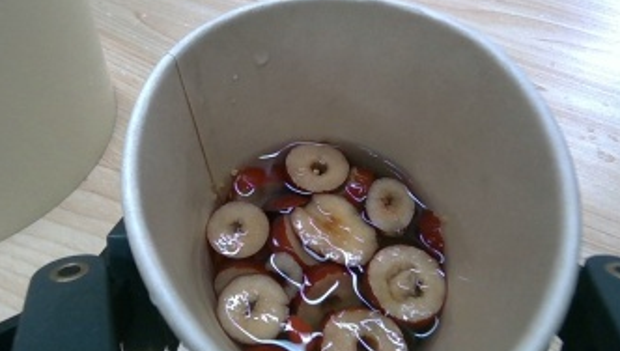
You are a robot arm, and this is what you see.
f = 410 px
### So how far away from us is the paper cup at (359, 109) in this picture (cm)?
Around 13 centimeters

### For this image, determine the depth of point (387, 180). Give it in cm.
Around 13 centimeters

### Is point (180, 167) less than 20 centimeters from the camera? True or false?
True

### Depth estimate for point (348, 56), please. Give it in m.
Around 0.11 meters

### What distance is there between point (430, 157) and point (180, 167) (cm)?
Around 7 centimeters

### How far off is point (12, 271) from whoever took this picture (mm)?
Around 143 millimeters

